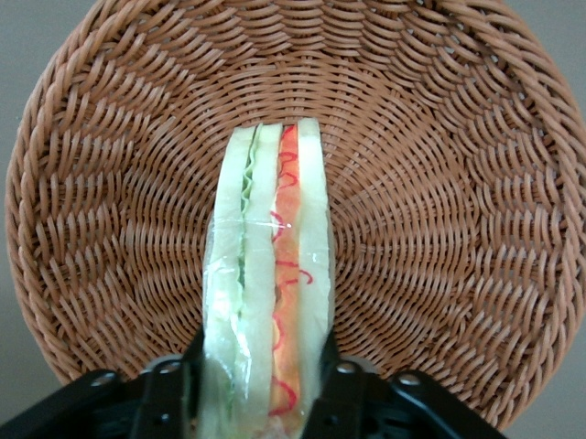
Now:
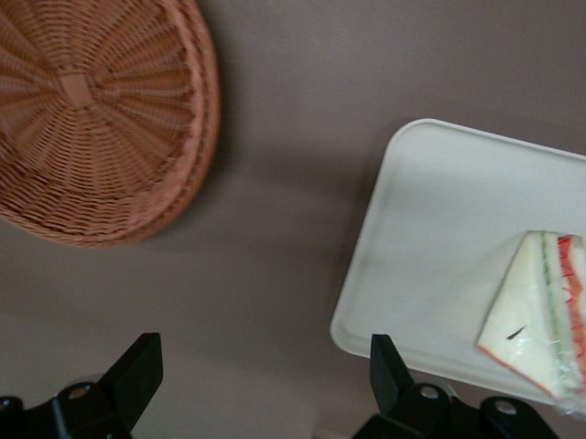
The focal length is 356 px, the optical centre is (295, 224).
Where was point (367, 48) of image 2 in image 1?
out of view
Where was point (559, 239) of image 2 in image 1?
out of view
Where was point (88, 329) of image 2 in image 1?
out of view
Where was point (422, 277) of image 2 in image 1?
out of view
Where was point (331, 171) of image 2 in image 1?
out of view
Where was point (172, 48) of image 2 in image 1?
[462, 237]
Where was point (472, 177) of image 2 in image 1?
out of view
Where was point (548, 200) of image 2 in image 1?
out of view
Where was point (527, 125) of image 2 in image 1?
out of view
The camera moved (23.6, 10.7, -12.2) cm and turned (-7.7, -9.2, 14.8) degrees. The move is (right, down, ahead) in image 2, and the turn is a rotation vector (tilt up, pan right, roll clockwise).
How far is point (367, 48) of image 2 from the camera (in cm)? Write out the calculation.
Same point in image 1: out of view, so can't triangulate
Depth ≈ 30.7 cm
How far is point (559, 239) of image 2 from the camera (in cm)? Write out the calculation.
Same point in image 1: out of view, so can't triangulate
Depth ≈ 33.7 cm
